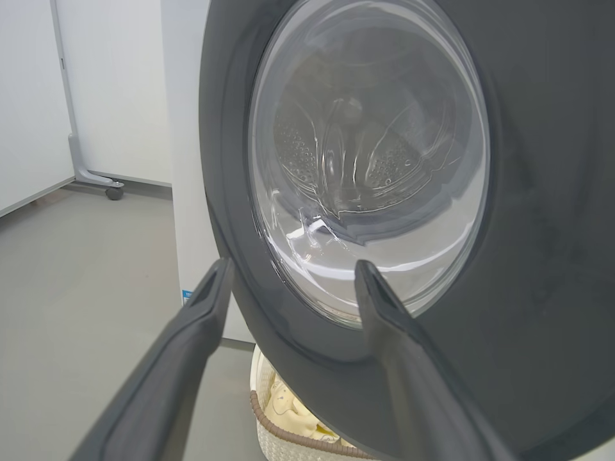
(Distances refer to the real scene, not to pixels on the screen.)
> Distance, the spot at pixel <52, 267> to the spot at pixel <88, 406>?
441 millimeters.
> Distance, the spot at pixel <24, 33> to the spot at pixel <144, 194>?
590 millimeters.
> Distance, the spot at pixel <4, 310> to the spot at pixel <155, 181>?
595 millimeters.
> How far does the spot at pixel <155, 181> lie from the point of view of this shot?
1101 millimeters.
> What's nearer the camera in this picture, the spot at pixel <4, 310> or the spot at pixel <52, 267>?
The spot at pixel <4, 310>.
> what is distance of the spot at pixel <88, 406> to the camera
502 millimeters.
> What is the distance between the camera and the spot at pixel <24, 33>?
774 millimeters.
